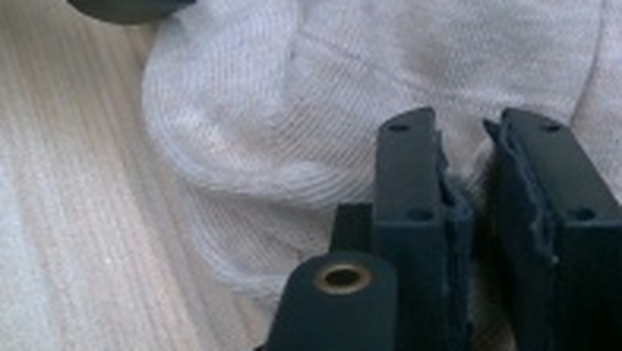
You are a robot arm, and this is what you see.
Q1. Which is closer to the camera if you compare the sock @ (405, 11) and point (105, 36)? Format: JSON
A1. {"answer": "sock @ (405, 11)"}

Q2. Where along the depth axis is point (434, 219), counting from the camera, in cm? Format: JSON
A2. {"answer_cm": 6.9}

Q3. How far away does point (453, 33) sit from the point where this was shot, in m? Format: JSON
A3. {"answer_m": 0.091}

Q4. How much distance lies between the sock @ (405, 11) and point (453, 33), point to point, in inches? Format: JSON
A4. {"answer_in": 0.3}

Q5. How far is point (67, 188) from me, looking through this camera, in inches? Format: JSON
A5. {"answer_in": 5.0}

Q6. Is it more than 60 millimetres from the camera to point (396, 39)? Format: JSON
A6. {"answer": true}

